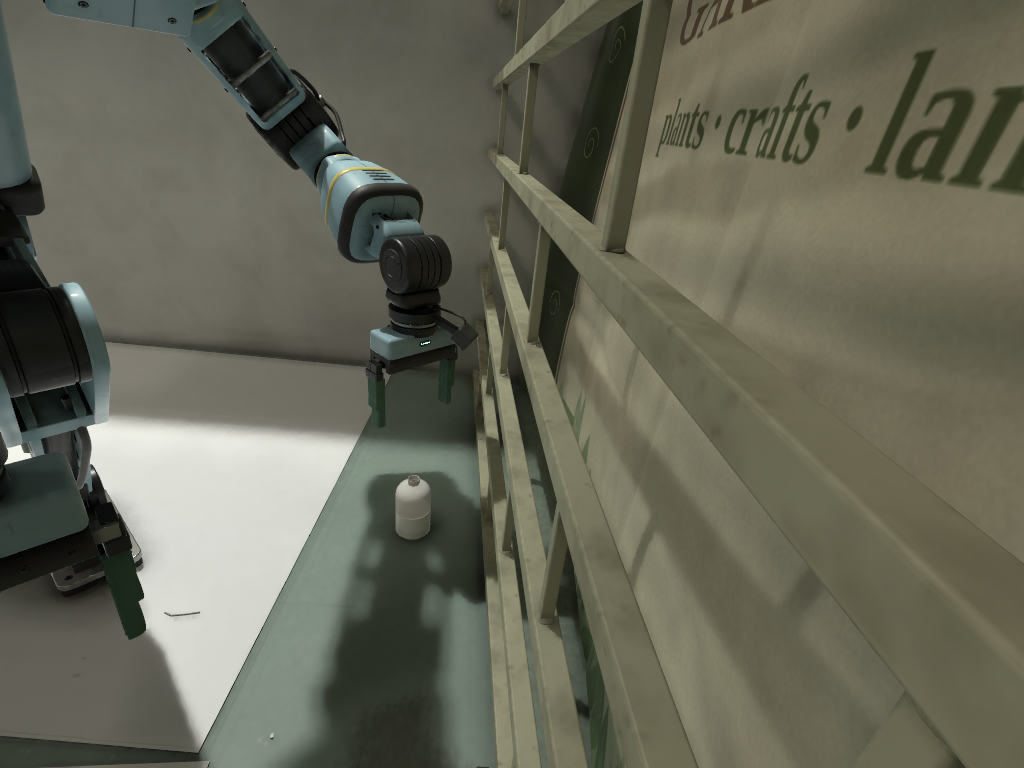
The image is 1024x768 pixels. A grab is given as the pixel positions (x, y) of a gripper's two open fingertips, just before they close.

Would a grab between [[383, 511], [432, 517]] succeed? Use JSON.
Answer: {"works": false, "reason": "misses"}

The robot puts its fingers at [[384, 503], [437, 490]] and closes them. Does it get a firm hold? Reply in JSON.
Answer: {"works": true}

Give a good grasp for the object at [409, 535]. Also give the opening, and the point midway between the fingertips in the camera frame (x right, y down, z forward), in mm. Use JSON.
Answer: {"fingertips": [[388, 497], [436, 501]], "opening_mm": 73, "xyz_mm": [-154, 179, 810]}

